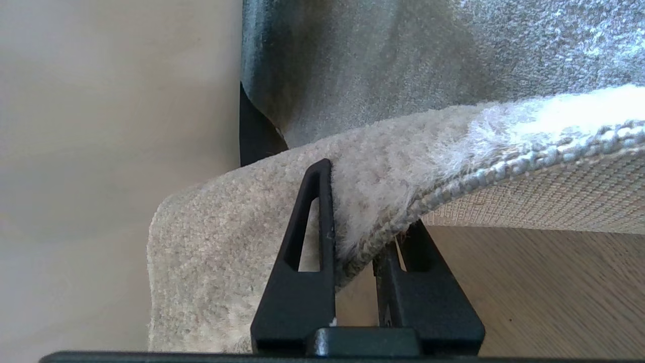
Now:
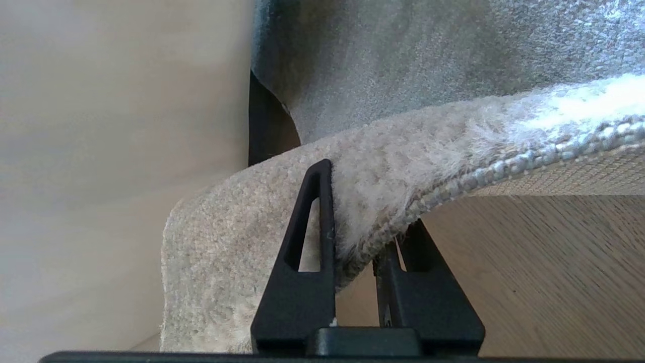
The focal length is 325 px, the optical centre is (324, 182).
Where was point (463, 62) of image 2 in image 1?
[450, 92]
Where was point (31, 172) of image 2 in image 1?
[15, 208]
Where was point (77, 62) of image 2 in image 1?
[62, 100]
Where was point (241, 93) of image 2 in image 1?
[231, 123]
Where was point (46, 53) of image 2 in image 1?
[30, 93]
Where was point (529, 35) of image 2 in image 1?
[513, 68]
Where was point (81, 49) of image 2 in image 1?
[67, 88]
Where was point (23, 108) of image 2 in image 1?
[7, 146]
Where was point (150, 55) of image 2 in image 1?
[137, 91]
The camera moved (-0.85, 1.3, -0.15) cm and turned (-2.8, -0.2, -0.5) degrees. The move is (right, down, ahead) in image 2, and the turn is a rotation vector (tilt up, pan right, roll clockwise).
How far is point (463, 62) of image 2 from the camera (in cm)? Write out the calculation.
Match in image 1: (450, 92)
Lens distortion: small
With the camera's turn undone = (450, 92) rotated by (2.8, 0.2, 0.5) degrees = (454, 76)
Disparity in y = 76 − 62 = 14 px
Pixels from centre = 76 − 182 = -106 px
Depth = (focal length × move down − pixels from centre × move ahead) ÷ disparity = (325 × 1.3 − (-106) × (-0.15)) ÷ 14 = (422.5 − 15.9) ÷ 14 = 406.6 ÷ 14 = 29.0 cm
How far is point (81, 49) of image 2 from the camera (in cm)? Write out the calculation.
Match in image 1: (67, 88)
Lens distortion: small
With the camera's turn undone = (67, 88) rotated by (2.8, 0.2, 0.5) degrees = (66, 69)
Disparity in y = 69 − 49 = 20 px
Pixels from centre = 69 − 182 = -113 px
Depth = (focal length × move down − pixels from centre × move ahead) ÷ disparity = (325 × 1.3 − (-113) × (-0.15)) ÷ 20 = (422.5 − 16.95) ÷ 20 = 405.55 ÷ 20 = 20.3 cm
